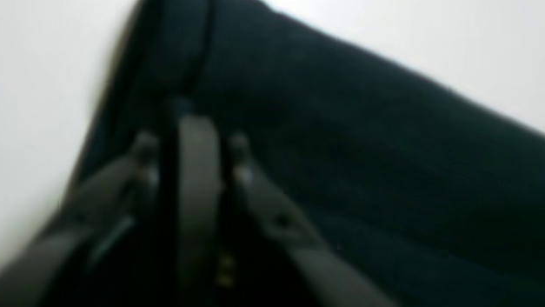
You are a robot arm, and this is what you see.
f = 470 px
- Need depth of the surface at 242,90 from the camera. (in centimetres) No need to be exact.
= 13
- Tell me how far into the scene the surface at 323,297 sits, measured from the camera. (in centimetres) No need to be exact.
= 7
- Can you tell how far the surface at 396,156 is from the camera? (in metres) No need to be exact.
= 0.15
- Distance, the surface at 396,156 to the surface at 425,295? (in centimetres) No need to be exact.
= 4
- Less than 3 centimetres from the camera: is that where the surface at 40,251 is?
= No
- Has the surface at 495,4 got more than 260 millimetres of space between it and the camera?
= No
